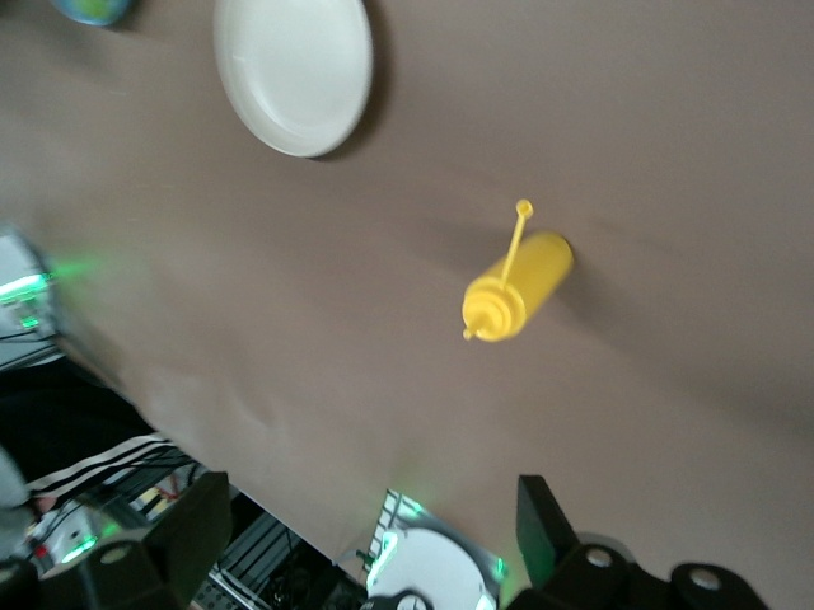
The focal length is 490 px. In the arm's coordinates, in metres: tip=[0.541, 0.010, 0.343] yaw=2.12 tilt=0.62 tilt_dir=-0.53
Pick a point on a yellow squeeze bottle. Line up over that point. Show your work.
Yellow squeeze bottle: at (506, 295)
Spot straight below the gripper: (603, 244)
Error right in the picture: about -0.036 m
Error up in the picture: about -0.009 m
Picture right, in the arm's axes = (cos(yaw), sin(yaw)) = (cos(2.12), sin(2.12)) = (-0.522, 0.853)
Picture up, in the arm's axes = (-sin(yaw), cos(yaw)) = (-0.853, -0.522)
Move = error right * picture right + error up * picture up = -0.036 * (-0.522, 0.853) + (-0.009) * (-0.853, -0.522) = (0.026, -0.026) m
Goal = tip + move = (0.541, 0.010) + (0.026, -0.026) = (0.567, -0.016) m
Distance to move = sqrt(0.026^2 + (-0.026)^2) = 0.037 m
Lined up to begin with (within 0.02 m)? 0.037 >= 0.02, so no
